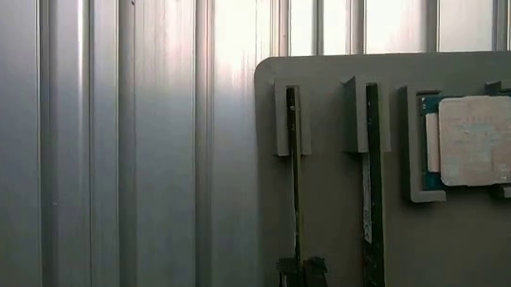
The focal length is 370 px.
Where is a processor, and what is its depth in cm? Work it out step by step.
Position in the image: (475, 139)
Edges: (472, 95), (475, 186)
Size in pixels = √((475 - 472)² + (186 - 95)²) = 91 px
Actual size ≈ 4.4 cm
Distance = focal length × actual size / size in pixels = 370 × 4.4 / 91 = 17.9 cm
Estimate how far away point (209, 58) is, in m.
0.20
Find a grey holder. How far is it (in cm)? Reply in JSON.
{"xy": [335, 223], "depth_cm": 18.9}
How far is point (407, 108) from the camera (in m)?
0.18
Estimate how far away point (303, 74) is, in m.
0.19
